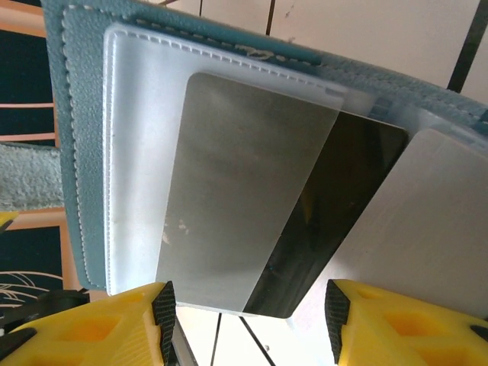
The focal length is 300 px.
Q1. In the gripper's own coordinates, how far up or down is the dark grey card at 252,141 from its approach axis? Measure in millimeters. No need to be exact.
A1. 47 up

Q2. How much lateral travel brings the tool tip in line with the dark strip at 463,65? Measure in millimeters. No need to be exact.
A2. 57 to the right

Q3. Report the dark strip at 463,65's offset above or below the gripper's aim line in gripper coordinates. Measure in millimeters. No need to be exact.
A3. 66 up

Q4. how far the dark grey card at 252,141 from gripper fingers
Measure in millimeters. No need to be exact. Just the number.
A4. 48

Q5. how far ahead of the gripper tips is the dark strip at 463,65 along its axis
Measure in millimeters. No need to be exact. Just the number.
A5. 19

